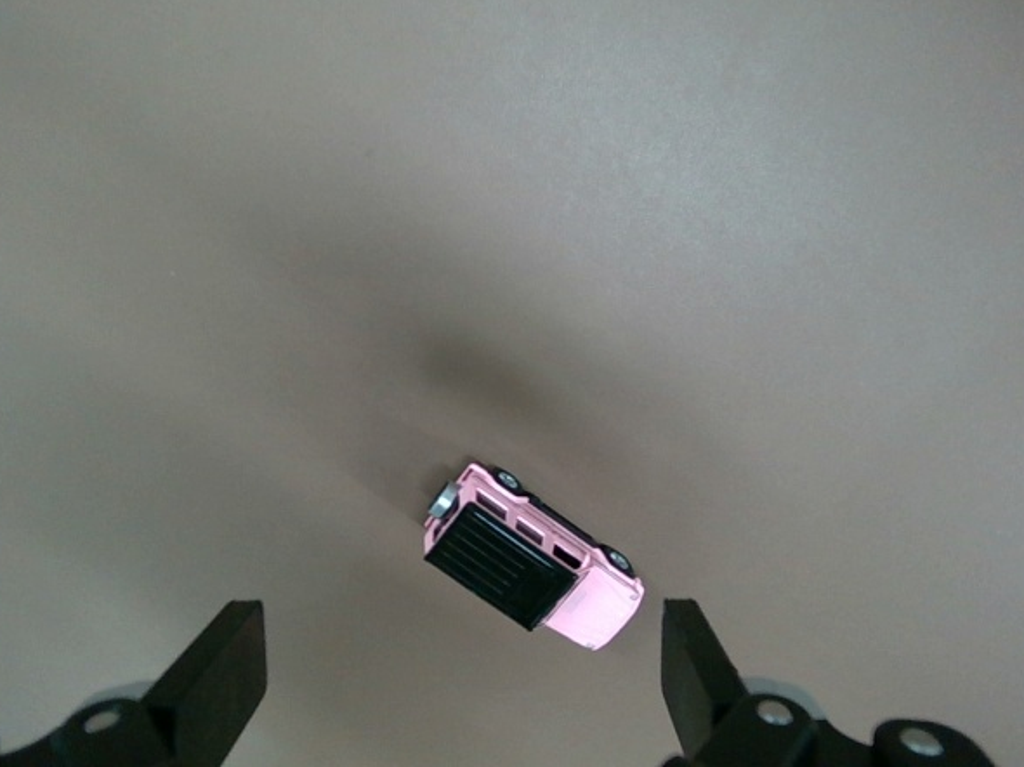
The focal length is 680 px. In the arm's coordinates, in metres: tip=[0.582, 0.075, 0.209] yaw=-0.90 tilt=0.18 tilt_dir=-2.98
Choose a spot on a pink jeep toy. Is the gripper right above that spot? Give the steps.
Pink jeep toy: at (495, 537)
Going straight down, the gripper lands at: (522, 375)
Gap right in the picture ≈ -0.012 m
Gap up in the picture ≈ -0.070 m
Picture right, in the arm's axes = (cos(yaw), sin(yaw)) = (cos(-0.90), sin(-0.90)) = (0.622, -0.783)
Picture up, in the arm's axes = (-sin(yaw), cos(yaw)) = (0.783, 0.622)
Move = gap right × picture right + gap up × picture up = -0.012 × (0.622, -0.783) + (-0.070) × (0.783, 0.622) = (-0.062, -0.034) m
Target = tip + move = (0.582, 0.075) + (-0.062, -0.034) = (0.520, 0.041) m
Distance to move = √((-0.062)² + (-0.034)²) = 0.071 m
Lined up (within 0.02 m)? 0.071 ≥ 0.02, so no
